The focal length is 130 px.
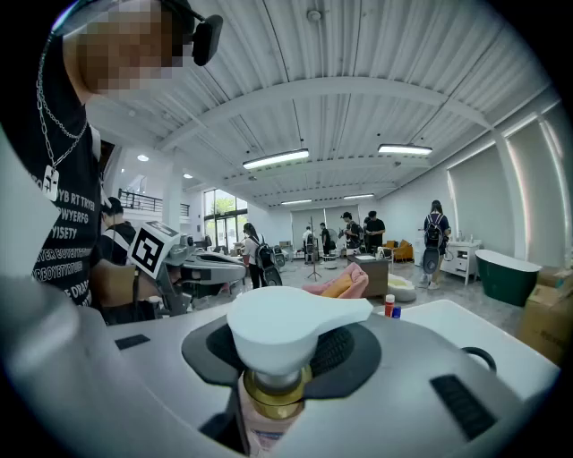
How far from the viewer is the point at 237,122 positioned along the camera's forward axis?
4.720 ft

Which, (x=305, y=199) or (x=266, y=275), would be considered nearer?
(x=266, y=275)

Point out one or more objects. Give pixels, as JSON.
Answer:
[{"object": "bottle", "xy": [274, 377]}]

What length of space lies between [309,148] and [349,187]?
8.716 ft

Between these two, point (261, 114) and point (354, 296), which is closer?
point (354, 296)

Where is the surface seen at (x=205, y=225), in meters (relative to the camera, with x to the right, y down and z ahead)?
(-3.107, -0.241, 4.826)

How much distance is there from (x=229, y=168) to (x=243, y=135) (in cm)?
113.3

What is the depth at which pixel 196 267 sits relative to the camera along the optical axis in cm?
18.6

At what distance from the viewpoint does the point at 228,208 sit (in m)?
4.84

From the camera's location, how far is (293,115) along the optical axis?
1423 mm

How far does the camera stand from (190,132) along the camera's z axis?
1206 mm

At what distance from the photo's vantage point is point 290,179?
3570 mm

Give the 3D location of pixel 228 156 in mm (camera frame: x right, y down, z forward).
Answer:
(-1049, -1421, 2217)

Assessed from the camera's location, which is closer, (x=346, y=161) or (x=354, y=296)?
(x=354, y=296)

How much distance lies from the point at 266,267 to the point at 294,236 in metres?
3.29

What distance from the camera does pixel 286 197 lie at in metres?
4.60

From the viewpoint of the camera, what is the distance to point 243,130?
161.7cm

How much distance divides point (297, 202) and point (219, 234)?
3177 mm
